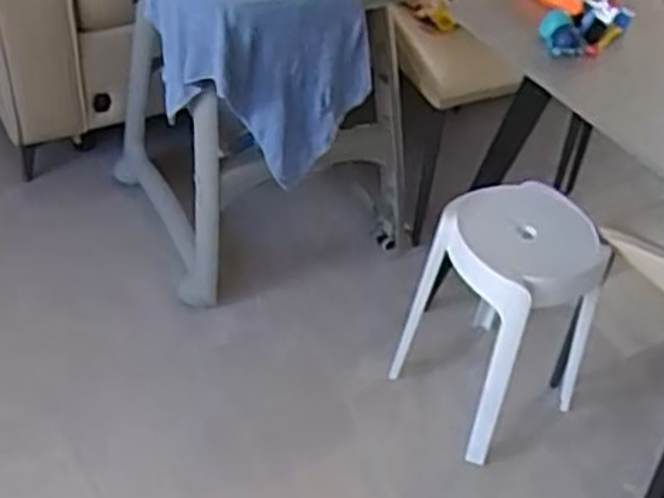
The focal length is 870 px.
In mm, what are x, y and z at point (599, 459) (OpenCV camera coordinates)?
(538, 423, 1756)

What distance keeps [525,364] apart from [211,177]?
2.647 feet

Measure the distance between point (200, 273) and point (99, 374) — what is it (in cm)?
31.8

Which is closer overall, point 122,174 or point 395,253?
point 395,253

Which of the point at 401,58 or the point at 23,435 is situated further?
the point at 401,58

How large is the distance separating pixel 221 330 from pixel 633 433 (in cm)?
89.7

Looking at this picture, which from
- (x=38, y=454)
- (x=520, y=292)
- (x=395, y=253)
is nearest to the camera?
(x=520, y=292)

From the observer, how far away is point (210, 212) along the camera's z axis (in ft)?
6.318

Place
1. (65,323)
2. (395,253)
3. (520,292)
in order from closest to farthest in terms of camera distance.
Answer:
(520,292) → (65,323) → (395,253)

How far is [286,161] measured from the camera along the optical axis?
1.747m

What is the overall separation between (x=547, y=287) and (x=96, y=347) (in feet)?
3.158

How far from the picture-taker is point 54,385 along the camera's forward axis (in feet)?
5.877

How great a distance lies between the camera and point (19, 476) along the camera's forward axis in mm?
1629

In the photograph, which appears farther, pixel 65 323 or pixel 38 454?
pixel 65 323

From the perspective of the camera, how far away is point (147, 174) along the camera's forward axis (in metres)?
2.397

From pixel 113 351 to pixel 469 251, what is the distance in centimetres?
79.2

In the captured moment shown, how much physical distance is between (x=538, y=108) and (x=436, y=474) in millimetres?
744

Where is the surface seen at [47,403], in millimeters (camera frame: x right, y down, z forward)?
(-583, 317, 1757)

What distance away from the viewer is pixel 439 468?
1743 mm

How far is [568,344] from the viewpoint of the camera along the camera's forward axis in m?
1.791

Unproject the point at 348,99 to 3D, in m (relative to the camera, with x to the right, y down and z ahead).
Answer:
(0.033, -0.293, 1.699)

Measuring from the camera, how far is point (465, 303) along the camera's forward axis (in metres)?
2.059

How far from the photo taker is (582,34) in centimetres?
145.9
